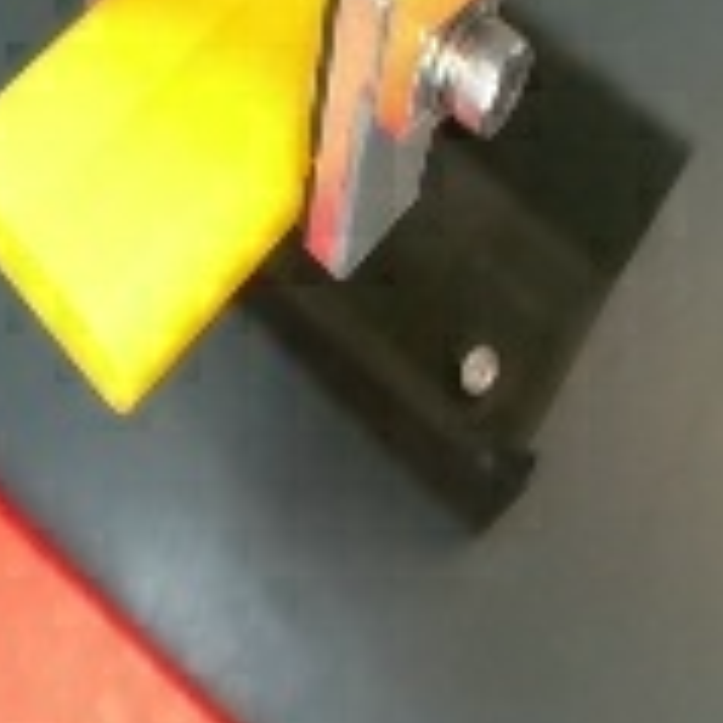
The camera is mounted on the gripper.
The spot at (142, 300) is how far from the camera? 0.129 m.
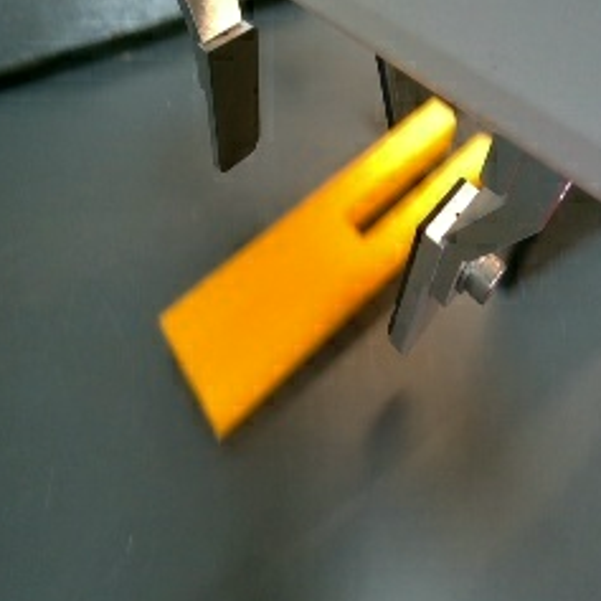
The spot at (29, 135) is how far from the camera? 0.211 m.
